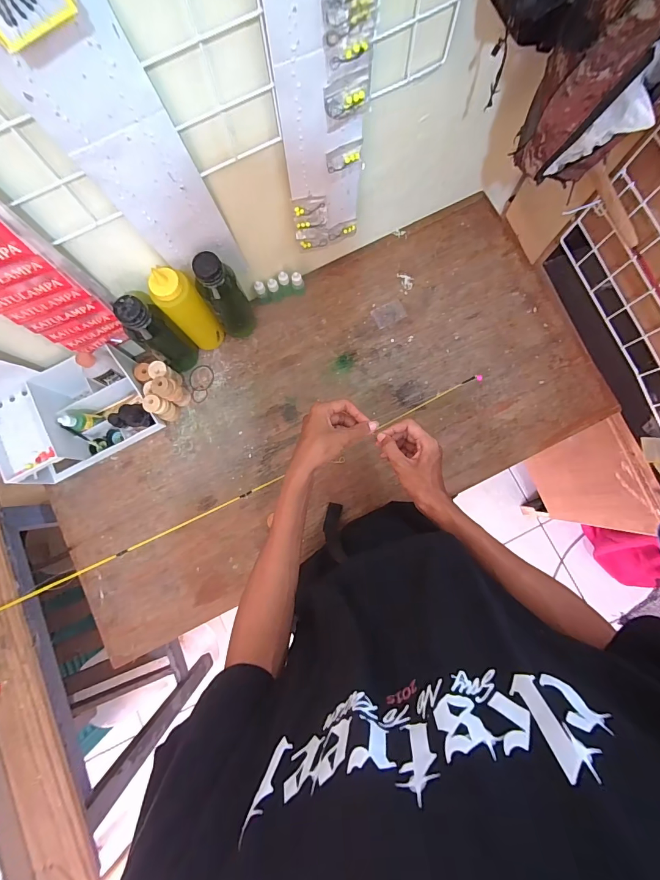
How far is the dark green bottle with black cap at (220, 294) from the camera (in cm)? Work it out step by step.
Endpoints: (197, 253), (250, 334)
Physical span ~ 15.9 cm
Span in the image = sqrt((250 - 197)**2 + (334 - 253)**2) = 97 px
Focal length ~ 370 px
Distance from the camera = focal length * physical span / span in the image = 370 * 15.9 / 97 = 60.6 cm
